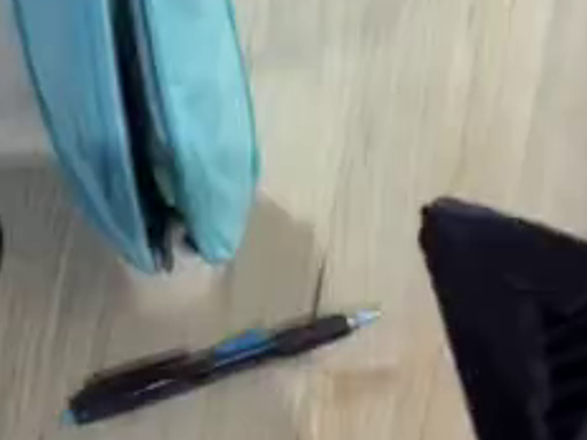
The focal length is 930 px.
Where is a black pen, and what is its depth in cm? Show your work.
Location: (216, 362)
Edge pixels: (68, 405), (376, 313)
Span in pixels = sqrt((376 - 68)**2 + (405 - 313)**2) = 321 px
Actual span ~ 14.4 cm
Distance from the camera = focal length * actual span / span in pixels = 930 * 14.4 / 321 = 41.7 cm
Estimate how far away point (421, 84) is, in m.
0.425
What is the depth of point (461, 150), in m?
0.432
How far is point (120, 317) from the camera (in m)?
0.402
